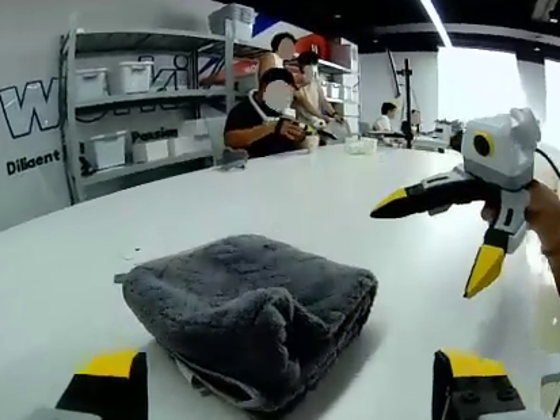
<question>The surface at x=256, y=369 and the surface at x=273, y=125: which one is nearer to the camera?</question>
<answer>surface at x=256, y=369</answer>
<question>How far from the camera would you say the surface at x=130, y=98 is in cm? Number only.</question>
<answer>177.6</answer>
<question>If you stretched a string from the surface at x=273, y=125 straight to the surface at x=126, y=107, how long would it be in cm? Number only.</question>
<answer>174.3</answer>
<question>quick q: the surface at x=521, y=338 under 10 centimeters from the cam?</question>
<answer>no</answer>
<question>How do the surface at x=126, y=107 and the surface at x=174, y=258 compare, which is closer to the camera?</question>
<answer>surface at x=174, y=258</answer>
<question>Based on this photo, what's the distance between the surface at x=174, y=258 and the surface at x=377, y=259 in cm? Number only.</question>
<answer>28.8</answer>
